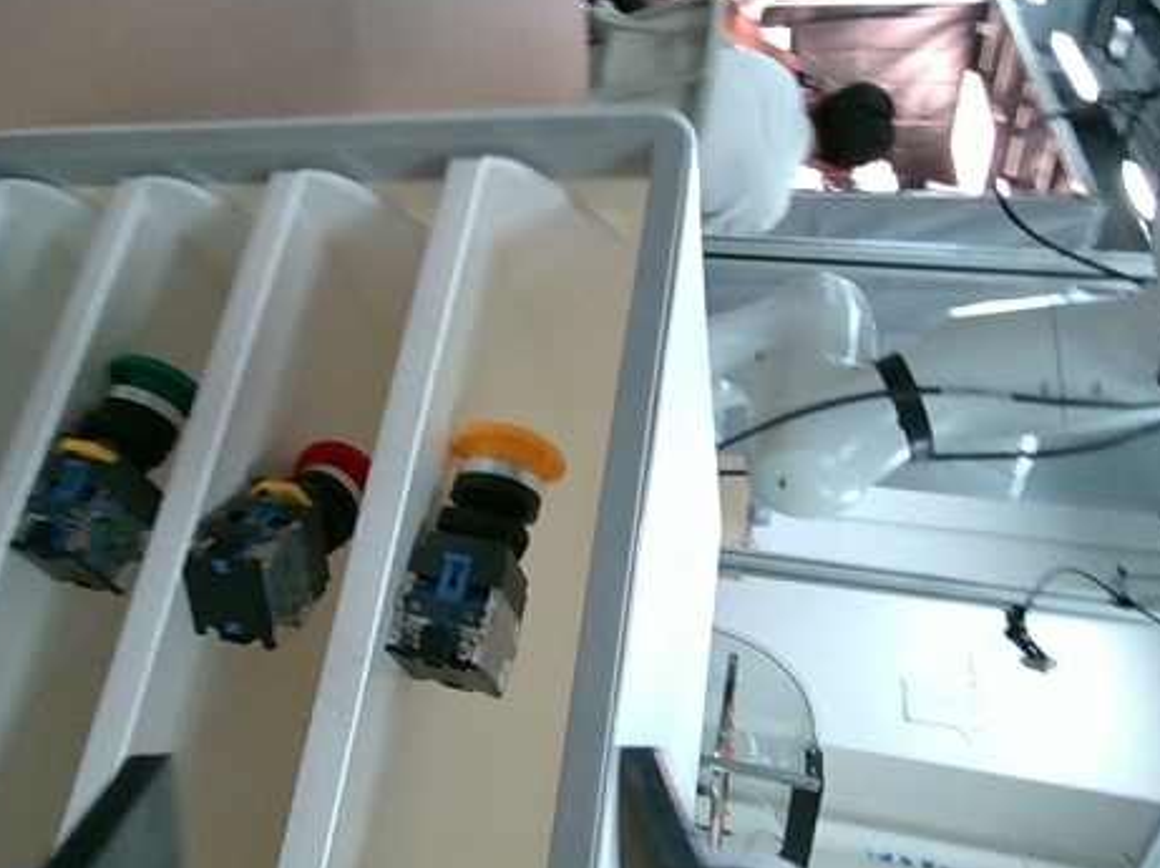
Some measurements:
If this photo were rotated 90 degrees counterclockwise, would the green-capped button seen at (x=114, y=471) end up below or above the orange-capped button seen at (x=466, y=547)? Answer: Below
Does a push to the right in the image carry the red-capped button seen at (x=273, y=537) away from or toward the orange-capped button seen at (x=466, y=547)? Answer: Toward
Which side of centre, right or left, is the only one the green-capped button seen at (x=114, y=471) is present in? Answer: Left
